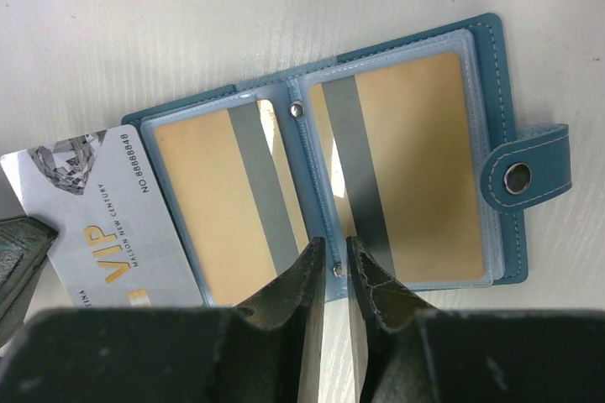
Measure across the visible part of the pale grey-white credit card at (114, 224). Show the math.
True size: about 5.6 cm
Edges: (48, 251), (165, 205)
Size in pixels = sqrt((165 - 48)^2 + (251 - 205)^2) = 126 px
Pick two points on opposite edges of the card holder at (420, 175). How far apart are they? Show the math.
True size: about 15.5 cm
Edges: (180, 236), (566, 130)
Size in pixels = sqrt((566 - 180)^2 + (236 - 130)^2) = 400 px
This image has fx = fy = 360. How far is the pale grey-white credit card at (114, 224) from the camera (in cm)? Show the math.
Distance = focal length * true size / size in pixels = 360 * 5.6 / 126 = 16.0 cm
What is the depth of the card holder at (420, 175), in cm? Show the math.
Distance = focal length * true size / size in pixels = 360 * 15.5 / 400 = 13.9 cm
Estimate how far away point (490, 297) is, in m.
0.16
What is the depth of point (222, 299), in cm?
16.9
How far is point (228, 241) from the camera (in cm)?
16.0
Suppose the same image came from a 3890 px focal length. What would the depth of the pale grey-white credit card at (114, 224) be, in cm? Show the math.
Distance = focal length * true size / size in pixels = 3890 * 5.6 / 126 = 172.9 cm
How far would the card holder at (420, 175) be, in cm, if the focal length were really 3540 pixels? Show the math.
Distance = focal length * true size / size in pixels = 3540 * 15.5 / 400 = 137.2 cm
